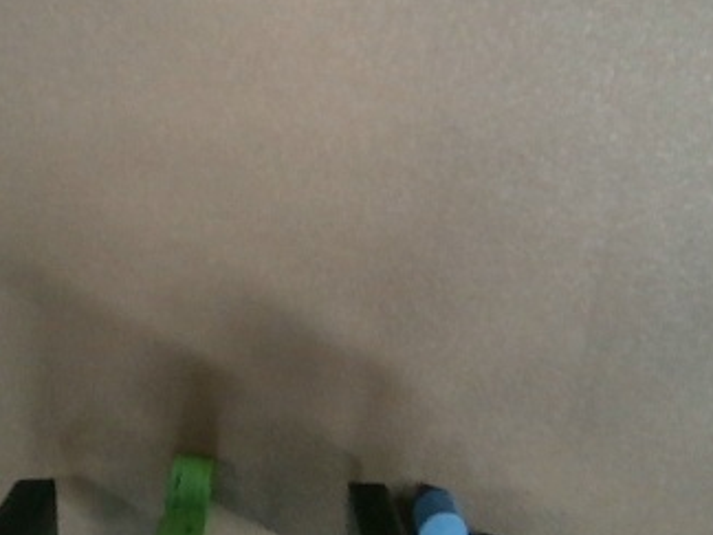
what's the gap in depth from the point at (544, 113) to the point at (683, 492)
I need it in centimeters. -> ~2.5 centimeters.
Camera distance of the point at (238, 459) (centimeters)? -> ~15.3 centimeters.
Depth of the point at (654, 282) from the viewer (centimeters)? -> ~14.9 centimeters.
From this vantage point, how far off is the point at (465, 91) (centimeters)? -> ~13.6 centimeters.
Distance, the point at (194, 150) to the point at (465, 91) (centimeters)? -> ~4.4 centimeters.
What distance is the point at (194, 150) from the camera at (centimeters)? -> ~13.5 centimeters.
